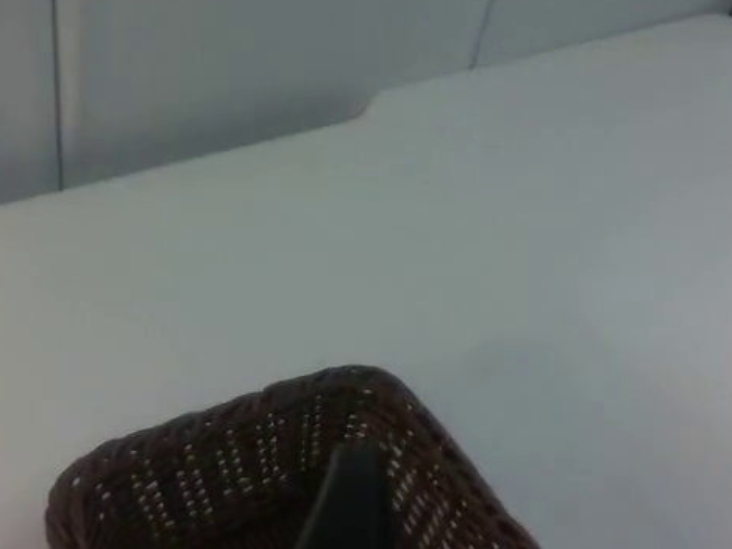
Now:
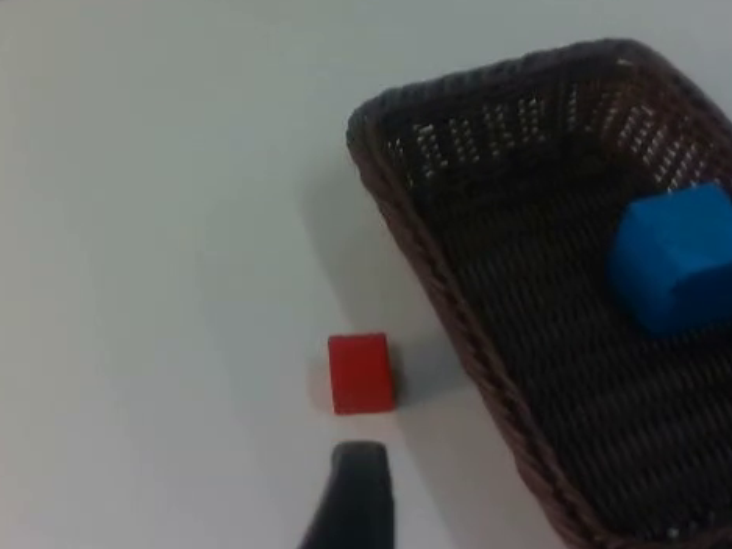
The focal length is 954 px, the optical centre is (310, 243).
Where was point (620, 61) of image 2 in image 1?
[366, 391]
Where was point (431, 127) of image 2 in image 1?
[155, 483]
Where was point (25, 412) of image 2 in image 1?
out of view
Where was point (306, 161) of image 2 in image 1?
[1, 505]
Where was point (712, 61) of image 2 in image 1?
[454, 358]
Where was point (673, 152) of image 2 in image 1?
[423, 502]
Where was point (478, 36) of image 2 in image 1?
[213, 324]
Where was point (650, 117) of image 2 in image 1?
[397, 457]
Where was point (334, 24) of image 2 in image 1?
[48, 305]
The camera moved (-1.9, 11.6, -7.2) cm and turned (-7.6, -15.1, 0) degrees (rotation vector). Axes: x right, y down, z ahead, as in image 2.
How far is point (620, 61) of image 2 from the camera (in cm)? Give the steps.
In image 1: (366, 391)
Lens distortion: small
Without the rotation = (366, 391) rotated by (7.6, 15.1, 0) degrees = (627, 267)
Parallax in y = 267 - 61 = 206 px
Pixels from centre = 267 - 243 = 24 px
Depth = (focal length * move down - pixels from centre * move ahead) / parallax = (954 * 11.6 - 24 * (-7.2)) / 206 = (11066.4 - (-172.8)) / 206 = 11239.2 / 206 = 54.6 cm
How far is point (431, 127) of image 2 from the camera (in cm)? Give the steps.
In image 1: (155, 483)
Lens distortion: small
Without the rotation = (155, 483) rotated by (7.6, 15.1, 0) degrees = (409, 350)
Parallax in y = 350 - 127 = 223 px
Pixels from centre = 350 - 243 = 107 px
Depth = (focal length * move down - pixels from centre * move ahead) / parallax = (954 * 11.6 - 107 * (-7.2)) / 223 = (11066.4 - (-770.4)) / 223 = 11836.8 / 223 = 53.1 cm
